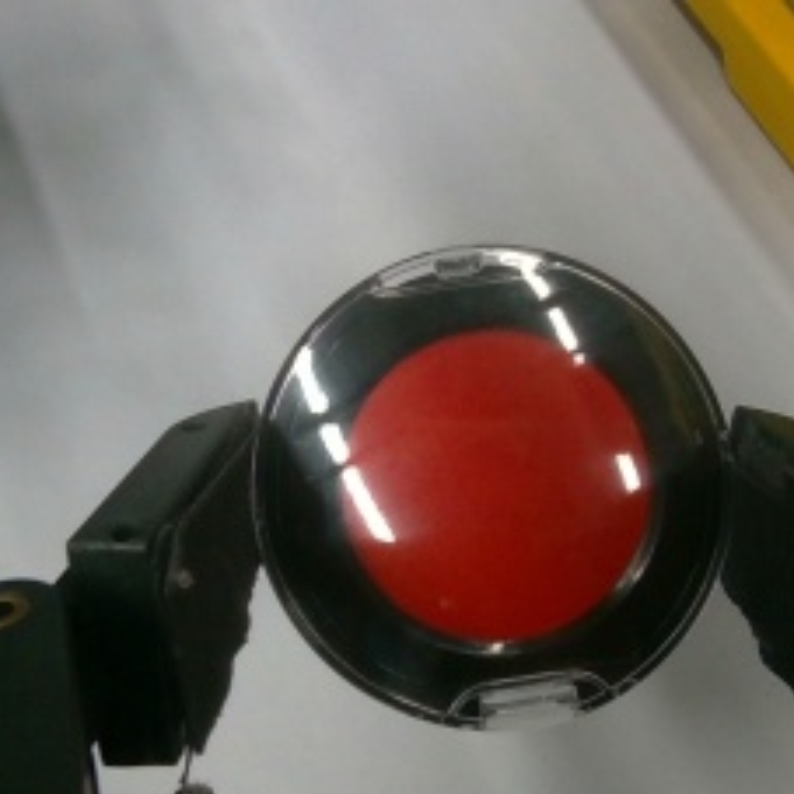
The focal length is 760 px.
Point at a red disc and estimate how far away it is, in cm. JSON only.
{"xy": [494, 487], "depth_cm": 8.4}
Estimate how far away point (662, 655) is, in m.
0.082
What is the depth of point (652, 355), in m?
0.084
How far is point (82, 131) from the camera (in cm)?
26.1
